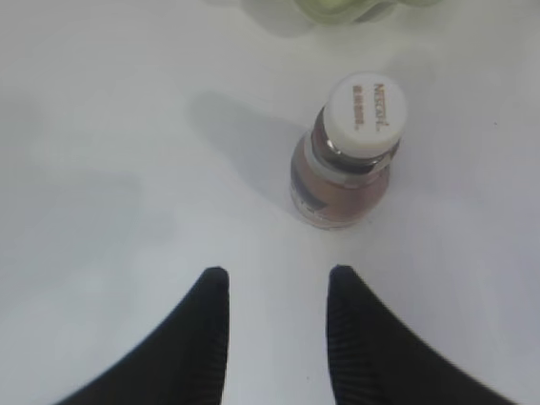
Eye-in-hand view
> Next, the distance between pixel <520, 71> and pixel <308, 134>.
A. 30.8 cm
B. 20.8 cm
B
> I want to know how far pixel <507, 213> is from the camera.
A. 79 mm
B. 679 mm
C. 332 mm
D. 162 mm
C
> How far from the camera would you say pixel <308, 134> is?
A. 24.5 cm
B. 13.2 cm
A
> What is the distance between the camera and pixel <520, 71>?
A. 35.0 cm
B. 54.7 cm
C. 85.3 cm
A
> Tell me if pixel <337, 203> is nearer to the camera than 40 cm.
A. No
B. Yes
B
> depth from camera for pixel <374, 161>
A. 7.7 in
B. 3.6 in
A
